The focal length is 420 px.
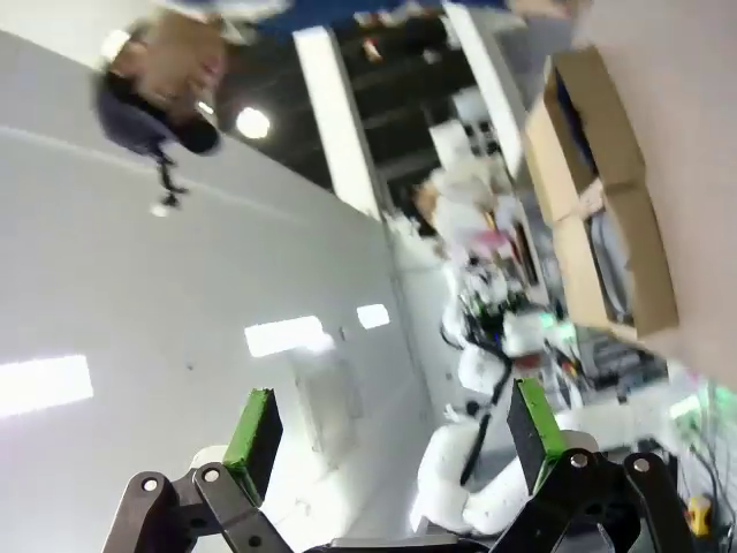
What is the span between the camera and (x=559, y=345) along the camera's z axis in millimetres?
2246

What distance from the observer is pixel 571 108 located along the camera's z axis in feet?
2.00

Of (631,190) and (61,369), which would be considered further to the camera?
(61,369)

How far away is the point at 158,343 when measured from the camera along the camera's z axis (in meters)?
1.85

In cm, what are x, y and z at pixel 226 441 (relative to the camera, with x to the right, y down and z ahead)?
(-77.0, 85.1, 209.3)

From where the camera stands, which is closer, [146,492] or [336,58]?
[146,492]

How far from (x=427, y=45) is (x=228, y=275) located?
9.574 feet

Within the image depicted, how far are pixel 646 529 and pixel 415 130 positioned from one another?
6.81 m

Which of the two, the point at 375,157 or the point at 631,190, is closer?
the point at 631,190

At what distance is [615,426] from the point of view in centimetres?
78.9

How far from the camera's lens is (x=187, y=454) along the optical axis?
1810 mm

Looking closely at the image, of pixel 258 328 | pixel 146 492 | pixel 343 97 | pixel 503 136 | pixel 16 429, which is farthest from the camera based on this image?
pixel 343 97

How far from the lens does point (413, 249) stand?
6.32 meters

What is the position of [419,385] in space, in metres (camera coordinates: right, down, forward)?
(0.757, 1.473, 6.042)

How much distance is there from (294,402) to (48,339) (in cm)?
180.6

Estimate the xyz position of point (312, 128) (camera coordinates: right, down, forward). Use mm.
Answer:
(-897, -2527, 6449)

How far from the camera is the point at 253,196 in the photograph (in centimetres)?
305.1

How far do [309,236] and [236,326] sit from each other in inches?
61.10

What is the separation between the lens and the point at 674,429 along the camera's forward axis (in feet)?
2.42

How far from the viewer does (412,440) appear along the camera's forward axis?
5.11 m

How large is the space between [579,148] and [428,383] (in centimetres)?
593.9

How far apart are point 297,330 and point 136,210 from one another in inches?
62.39

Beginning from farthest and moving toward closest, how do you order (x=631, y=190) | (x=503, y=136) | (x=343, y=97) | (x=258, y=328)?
(x=343, y=97), (x=258, y=328), (x=503, y=136), (x=631, y=190)
